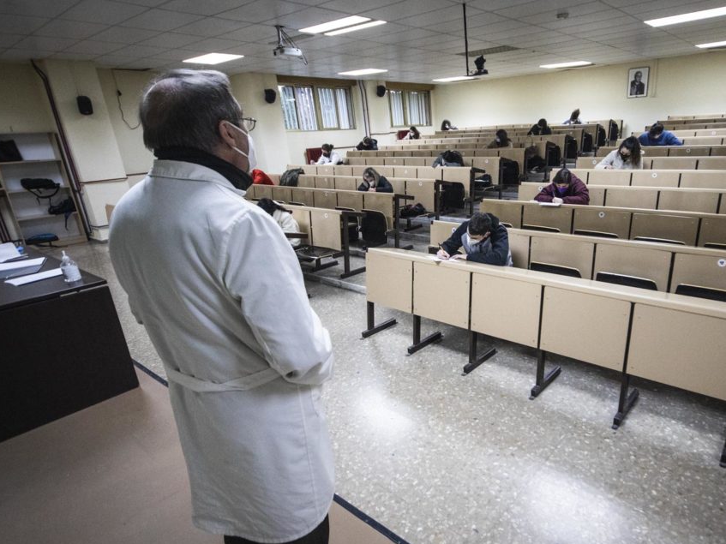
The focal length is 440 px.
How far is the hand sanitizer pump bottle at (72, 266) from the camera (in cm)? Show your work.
Edges: (64, 250), (74, 282)
Real size ≈ 18.7 cm
Apparent size = √((74 - 64)² + (282 - 250)²) = 34 px
Distance = focal length × real size / apparent size = 440 × 18.7 / 34 = 242.0 cm
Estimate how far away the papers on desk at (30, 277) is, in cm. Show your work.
Edges: (6, 283), (62, 270)
Real size ≈ 33.4 cm
Apparent size = √((62 - 6)² + (283 - 270)²) = 57 px
Distance = focal length × real size / apparent size = 440 × 33.4 / 57 = 257.8 cm
